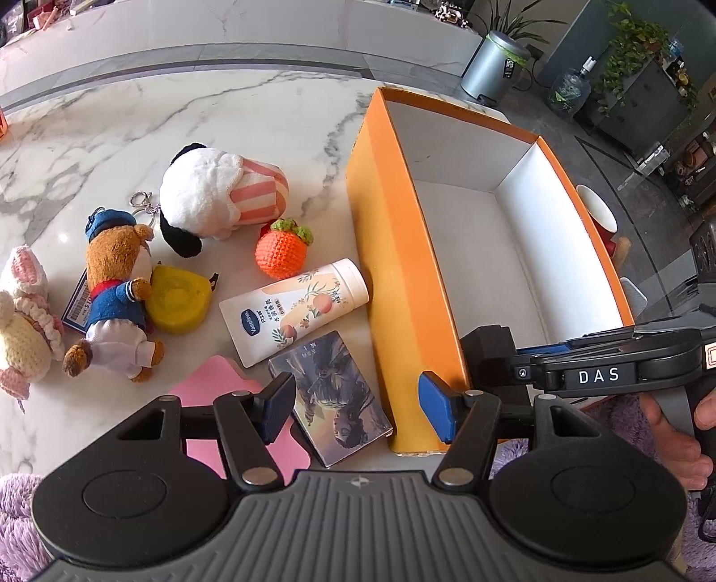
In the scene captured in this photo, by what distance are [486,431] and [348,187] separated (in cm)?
31.0

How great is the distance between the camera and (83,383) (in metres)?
0.19

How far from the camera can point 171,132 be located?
321 mm

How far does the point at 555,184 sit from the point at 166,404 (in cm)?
39.5

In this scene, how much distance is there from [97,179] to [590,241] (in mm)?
529

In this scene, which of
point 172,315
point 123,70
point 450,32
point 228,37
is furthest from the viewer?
point 450,32

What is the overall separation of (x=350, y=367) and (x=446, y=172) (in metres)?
0.27

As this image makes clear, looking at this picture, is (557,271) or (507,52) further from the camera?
(507,52)

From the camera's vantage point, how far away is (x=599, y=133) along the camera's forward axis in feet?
6.74

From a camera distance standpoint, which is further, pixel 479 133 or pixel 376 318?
pixel 479 133

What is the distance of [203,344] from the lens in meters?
0.24

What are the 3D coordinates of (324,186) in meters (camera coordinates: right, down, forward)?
(-0.037, -0.120, 0.341)

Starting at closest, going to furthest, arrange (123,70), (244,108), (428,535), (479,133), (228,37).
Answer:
(428,535)
(479,133)
(244,108)
(123,70)
(228,37)

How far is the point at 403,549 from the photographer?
0.136ft

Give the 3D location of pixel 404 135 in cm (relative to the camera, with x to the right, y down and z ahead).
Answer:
(4.7, -16.9, 31.3)

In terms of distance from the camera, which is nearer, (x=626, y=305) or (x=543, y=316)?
(x=626, y=305)

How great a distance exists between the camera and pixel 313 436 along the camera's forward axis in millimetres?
212

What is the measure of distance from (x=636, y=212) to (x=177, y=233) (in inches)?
102.26

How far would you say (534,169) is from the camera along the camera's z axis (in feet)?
1.12

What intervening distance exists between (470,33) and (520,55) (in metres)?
0.32

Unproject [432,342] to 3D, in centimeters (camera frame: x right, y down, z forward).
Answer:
(4.2, 2.4, 18.4)

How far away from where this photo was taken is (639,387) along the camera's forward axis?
10.1 centimetres

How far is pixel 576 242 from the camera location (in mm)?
294
